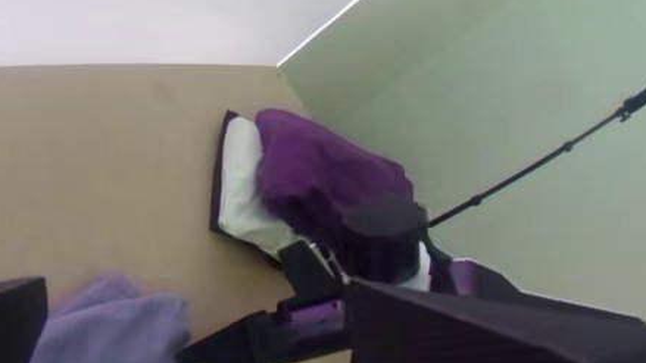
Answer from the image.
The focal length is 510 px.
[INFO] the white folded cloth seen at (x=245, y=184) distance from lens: 1.9 feet
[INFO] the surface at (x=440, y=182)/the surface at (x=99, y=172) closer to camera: the surface at (x=99, y=172)
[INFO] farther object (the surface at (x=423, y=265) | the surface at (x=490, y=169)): the surface at (x=490, y=169)
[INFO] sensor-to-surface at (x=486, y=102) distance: 6.6 feet
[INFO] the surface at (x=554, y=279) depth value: 6.6 feet
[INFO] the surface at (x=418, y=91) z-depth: 6.9 feet
